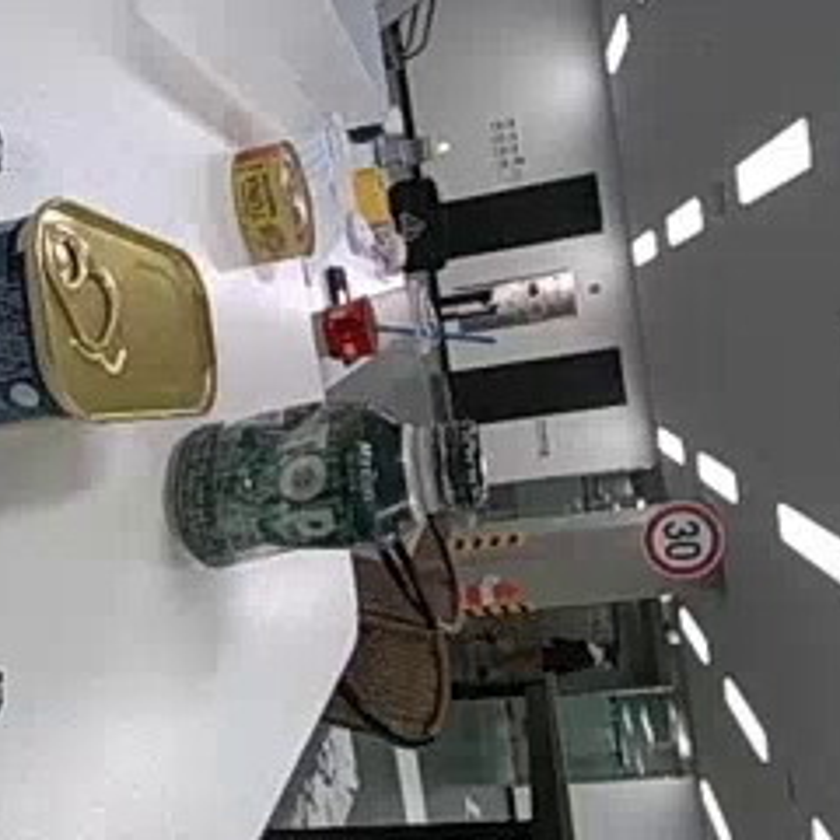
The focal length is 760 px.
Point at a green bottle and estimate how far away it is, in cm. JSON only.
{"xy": [309, 477], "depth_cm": 31.0}
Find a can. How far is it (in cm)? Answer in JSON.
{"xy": [36, 309], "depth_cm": 17.4}
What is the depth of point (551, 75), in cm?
867.7
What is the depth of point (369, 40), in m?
0.592
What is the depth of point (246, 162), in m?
0.474
